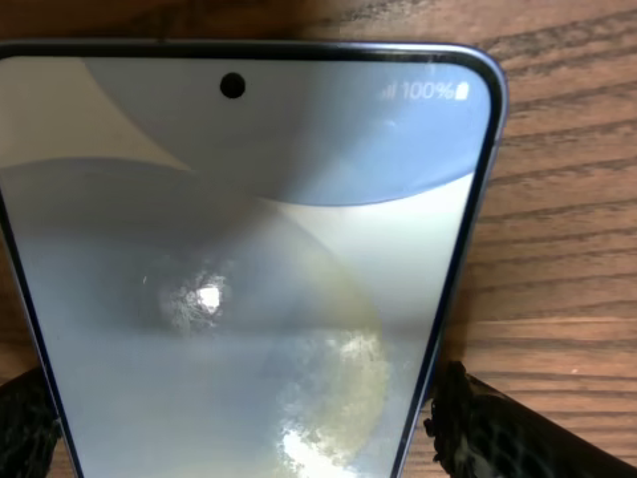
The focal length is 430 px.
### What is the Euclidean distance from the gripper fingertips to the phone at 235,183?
5.0 cm

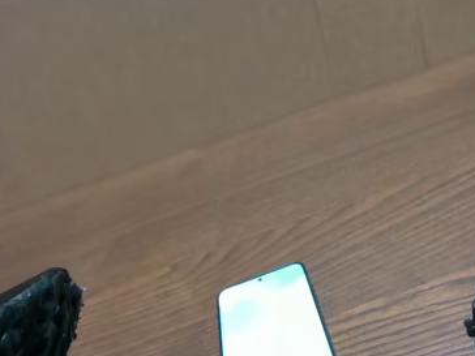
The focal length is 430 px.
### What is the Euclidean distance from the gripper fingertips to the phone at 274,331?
22.6 cm

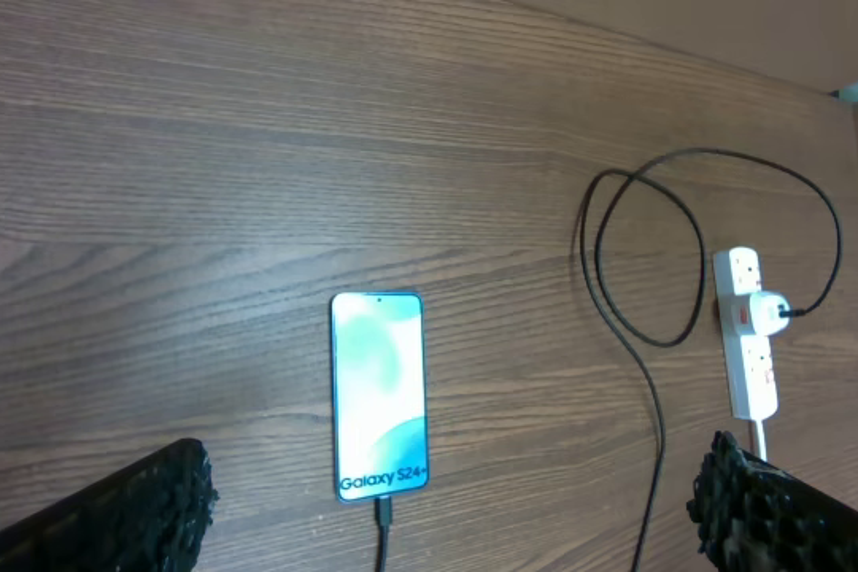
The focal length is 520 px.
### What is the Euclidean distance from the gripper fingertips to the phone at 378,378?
32.2 cm

